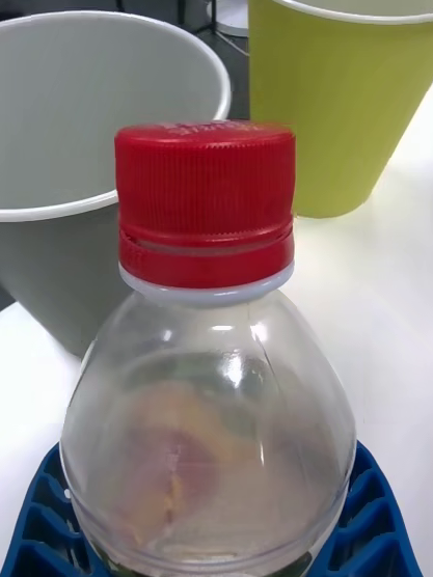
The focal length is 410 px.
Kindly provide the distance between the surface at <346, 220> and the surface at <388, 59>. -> 19.9 centimetres
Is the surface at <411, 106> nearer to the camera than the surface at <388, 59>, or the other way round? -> the surface at <388, 59>
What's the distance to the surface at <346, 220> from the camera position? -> 49.4 centimetres
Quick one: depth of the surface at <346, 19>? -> 29.6 centimetres
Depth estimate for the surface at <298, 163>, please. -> 43.2 centimetres
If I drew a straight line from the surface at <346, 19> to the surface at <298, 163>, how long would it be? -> 15.0 centimetres
